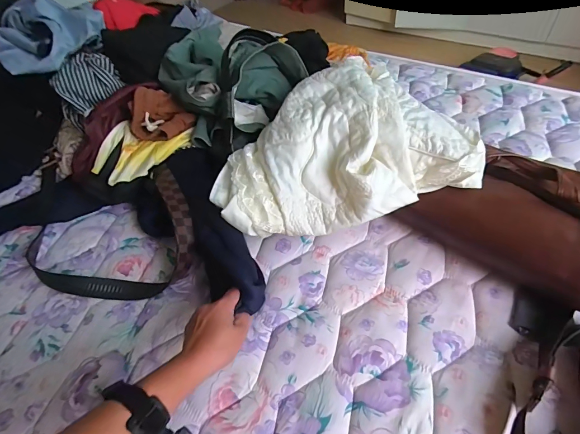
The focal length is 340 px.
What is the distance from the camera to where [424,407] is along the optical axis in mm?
420

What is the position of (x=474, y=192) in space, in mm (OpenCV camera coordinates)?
(274, -37, 509)

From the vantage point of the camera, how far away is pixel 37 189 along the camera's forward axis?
30.21 inches

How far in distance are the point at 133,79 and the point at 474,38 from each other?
1.75 meters

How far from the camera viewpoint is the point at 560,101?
2.558 feet

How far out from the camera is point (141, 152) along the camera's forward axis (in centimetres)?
65.9

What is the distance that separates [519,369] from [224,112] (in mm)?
591

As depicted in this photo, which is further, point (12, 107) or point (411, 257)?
point (12, 107)

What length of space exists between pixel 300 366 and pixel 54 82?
681mm

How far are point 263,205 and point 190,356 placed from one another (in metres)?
0.23

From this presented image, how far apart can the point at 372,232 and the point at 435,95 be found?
469 mm

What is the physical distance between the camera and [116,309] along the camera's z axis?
54.8 centimetres

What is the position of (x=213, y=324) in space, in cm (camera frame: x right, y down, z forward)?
(-9.2, 12.9, 41.1)

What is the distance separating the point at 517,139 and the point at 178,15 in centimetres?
87.1

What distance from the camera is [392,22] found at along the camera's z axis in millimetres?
1878

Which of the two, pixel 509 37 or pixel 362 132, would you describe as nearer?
pixel 362 132

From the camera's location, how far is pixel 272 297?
21.23 inches

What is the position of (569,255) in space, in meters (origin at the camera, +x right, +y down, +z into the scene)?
(0.337, 0.046, 0.413)

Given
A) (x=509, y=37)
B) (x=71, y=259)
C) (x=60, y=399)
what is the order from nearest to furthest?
1. (x=60, y=399)
2. (x=71, y=259)
3. (x=509, y=37)

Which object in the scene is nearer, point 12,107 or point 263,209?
point 263,209

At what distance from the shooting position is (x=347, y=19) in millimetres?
2136

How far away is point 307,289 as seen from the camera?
1.777ft

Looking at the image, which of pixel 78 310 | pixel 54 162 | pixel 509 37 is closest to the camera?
pixel 78 310
